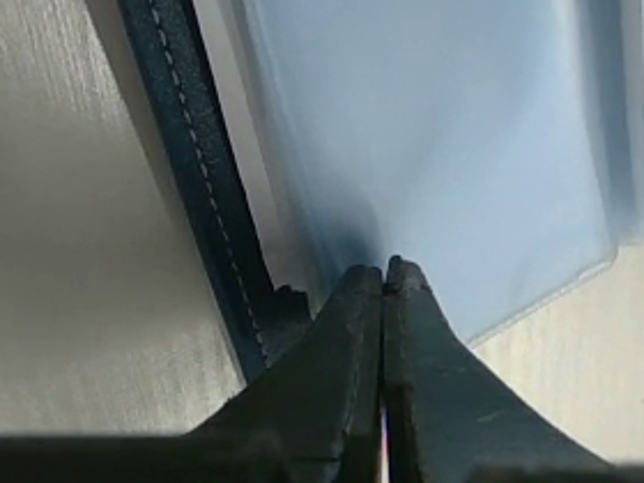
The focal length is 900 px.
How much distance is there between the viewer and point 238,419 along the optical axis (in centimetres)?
8.6

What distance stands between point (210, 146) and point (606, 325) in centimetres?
11.7

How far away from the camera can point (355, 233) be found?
0.14 meters

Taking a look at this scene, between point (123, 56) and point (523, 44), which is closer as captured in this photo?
point (123, 56)

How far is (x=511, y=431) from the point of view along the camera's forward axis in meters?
0.08

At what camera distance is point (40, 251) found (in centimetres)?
12.1

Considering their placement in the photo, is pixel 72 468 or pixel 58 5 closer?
pixel 72 468

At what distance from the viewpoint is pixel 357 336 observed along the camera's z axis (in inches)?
4.31

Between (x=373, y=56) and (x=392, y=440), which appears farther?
(x=373, y=56)

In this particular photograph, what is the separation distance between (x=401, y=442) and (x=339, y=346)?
0.03 metres

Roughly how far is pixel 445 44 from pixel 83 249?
0.203ft

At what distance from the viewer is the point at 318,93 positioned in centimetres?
13.0

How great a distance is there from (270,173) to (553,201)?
0.198 ft

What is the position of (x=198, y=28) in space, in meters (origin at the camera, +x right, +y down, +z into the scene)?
(-0.016, -0.028, 0.117)

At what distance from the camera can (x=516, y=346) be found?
0.19 meters

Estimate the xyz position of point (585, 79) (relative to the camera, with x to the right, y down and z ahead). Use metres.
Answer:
(0.047, -0.029, 0.157)

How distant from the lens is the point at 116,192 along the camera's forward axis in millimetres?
124

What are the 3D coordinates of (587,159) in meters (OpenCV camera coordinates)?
(0.050, -0.015, 0.166)

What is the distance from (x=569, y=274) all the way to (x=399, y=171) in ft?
0.17

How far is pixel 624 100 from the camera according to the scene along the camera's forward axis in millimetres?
160

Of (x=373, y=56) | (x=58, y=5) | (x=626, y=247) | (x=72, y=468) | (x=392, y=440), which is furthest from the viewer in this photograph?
(x=626, y=247)

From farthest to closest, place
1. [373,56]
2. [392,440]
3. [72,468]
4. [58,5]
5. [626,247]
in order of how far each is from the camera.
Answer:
[626,247] → [373,56] → [58,5] → [392,440] → [72,468]
